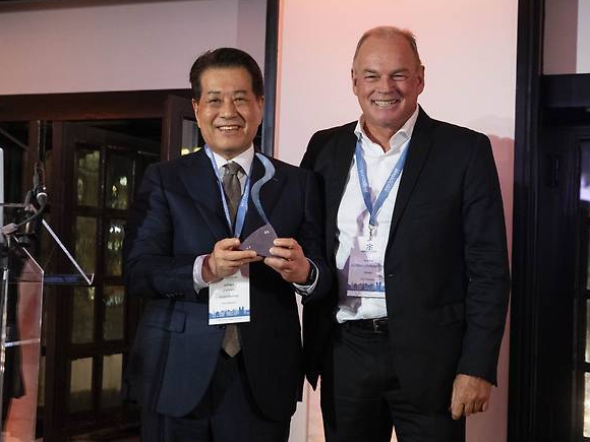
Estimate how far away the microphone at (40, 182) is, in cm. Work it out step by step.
Opposite edges: (36, 161), (41, 208)
Actual size across the view ≈ 13.2 cm
Size in the image = √((41 - 36)² + (208 - 161)²) = 47 px
Focal length ≈ 870 px
Distance from the camera = focal length × actual size / size in the image = 870 × 13.2 / 47 = 244.3 cm
